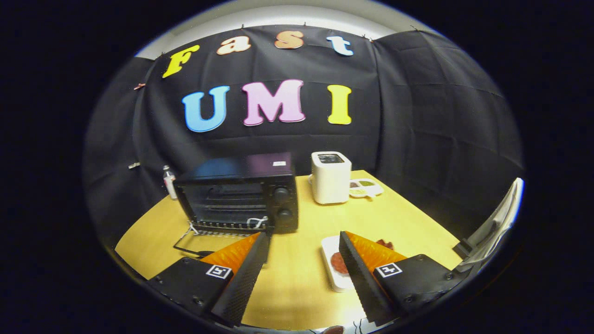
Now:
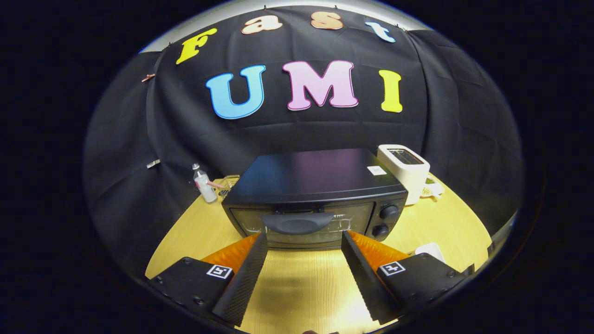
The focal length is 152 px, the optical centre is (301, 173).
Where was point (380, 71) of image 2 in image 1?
[329, 86]
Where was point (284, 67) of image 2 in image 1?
[243, 87]
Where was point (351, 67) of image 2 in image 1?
[301, 85]
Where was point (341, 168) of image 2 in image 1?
[254, 164]
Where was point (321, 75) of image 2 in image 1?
[273, 94]
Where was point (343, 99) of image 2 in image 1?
[291, 115]
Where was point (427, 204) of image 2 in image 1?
[361, 204]
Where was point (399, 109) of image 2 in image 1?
[347, 121]
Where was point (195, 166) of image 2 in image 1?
[165, 167]
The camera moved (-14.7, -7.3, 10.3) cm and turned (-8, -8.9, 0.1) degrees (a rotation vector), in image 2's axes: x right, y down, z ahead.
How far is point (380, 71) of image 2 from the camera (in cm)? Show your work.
In image 1: (329, 86)
Lens distortion: too large to triangulate
Depth: about 58.6 cm
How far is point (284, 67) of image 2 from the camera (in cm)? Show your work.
In image 1: (243, 87)
Lens distortion: too large to triangulate
Depth: about 57.0 cm
